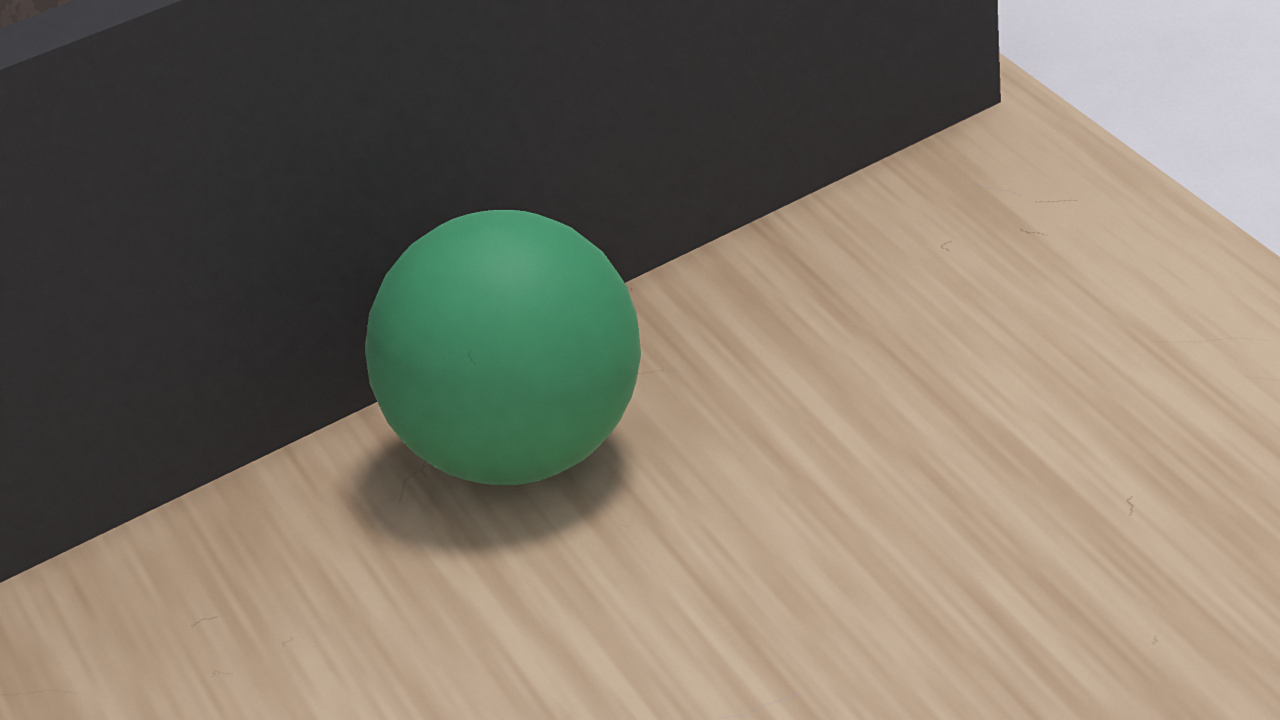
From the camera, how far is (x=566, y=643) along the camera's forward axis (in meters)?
0.455

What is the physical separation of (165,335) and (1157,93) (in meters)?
0.195

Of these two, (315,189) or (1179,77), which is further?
(1179,77)

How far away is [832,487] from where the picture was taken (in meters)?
0.485

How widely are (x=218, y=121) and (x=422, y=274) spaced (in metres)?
0.037

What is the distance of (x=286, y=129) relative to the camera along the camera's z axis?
0.488m

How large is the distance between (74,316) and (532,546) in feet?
0.237

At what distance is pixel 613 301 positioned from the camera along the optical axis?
47.8 cm

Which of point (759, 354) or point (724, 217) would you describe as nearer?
point (759, 354)

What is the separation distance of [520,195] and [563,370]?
0.060m

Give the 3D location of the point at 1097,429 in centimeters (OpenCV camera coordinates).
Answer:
(6.7, 1.0, 49.3)

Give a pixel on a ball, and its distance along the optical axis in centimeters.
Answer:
(503, 347), 46.8 centimeters

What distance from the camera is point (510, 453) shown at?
474mm

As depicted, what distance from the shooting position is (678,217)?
547mm

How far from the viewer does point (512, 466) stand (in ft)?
1.565

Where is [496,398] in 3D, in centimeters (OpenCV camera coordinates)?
(-2.0, 0.5, 46.9)

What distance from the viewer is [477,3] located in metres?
0.504

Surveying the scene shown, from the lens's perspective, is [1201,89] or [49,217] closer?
[49,217]
